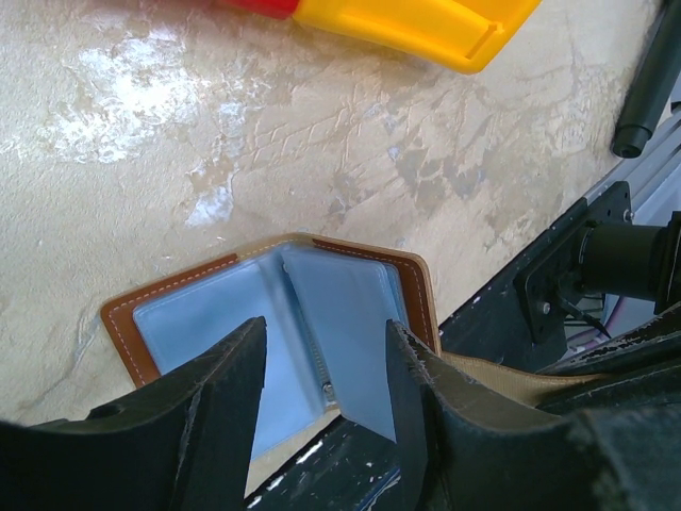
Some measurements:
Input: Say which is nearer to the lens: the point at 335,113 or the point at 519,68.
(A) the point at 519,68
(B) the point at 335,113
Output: B
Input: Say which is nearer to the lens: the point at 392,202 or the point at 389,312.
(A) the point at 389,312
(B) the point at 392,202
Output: A
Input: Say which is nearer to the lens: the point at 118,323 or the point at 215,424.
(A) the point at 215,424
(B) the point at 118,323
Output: A
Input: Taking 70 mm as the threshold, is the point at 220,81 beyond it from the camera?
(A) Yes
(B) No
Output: A
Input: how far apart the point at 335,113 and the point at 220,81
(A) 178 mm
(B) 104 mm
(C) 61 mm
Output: C
